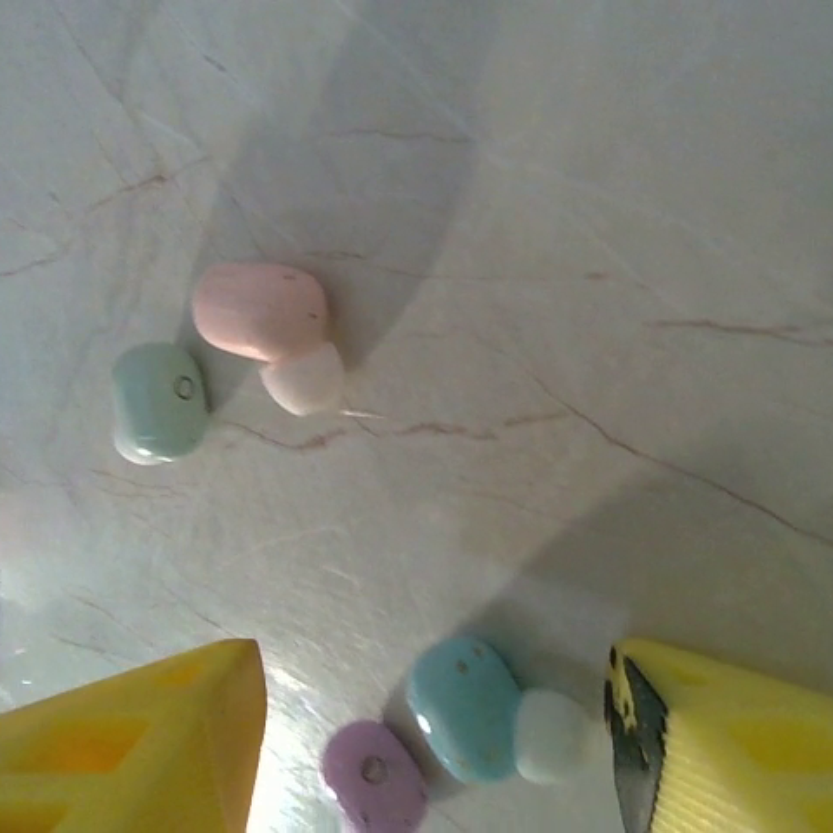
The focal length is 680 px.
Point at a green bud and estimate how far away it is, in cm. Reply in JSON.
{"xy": [160, 403], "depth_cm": 11.9}
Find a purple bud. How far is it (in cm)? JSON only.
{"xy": [372, 773], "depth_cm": 11.6}
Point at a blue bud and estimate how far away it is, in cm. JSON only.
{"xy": [464, 707], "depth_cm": 10.1}
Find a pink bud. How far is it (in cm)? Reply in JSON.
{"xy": [262, 313], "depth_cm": 9.7}
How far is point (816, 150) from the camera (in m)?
0.066
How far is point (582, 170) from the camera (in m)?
0.078
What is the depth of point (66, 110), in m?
0.128
